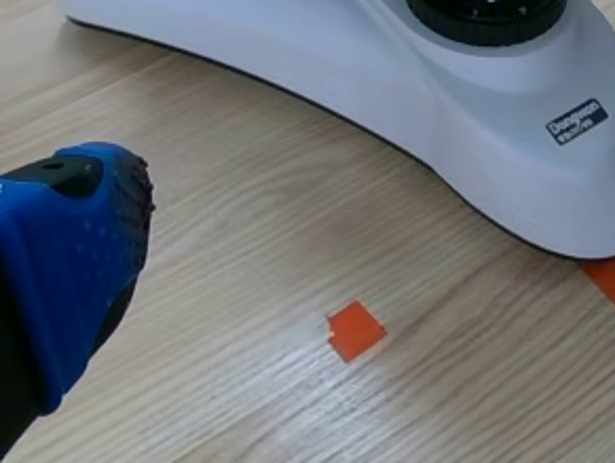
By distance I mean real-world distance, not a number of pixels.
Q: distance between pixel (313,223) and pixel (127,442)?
4.4 inches
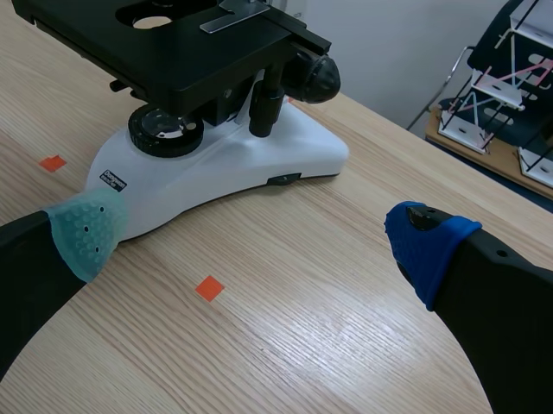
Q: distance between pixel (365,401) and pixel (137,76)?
11.6 inches
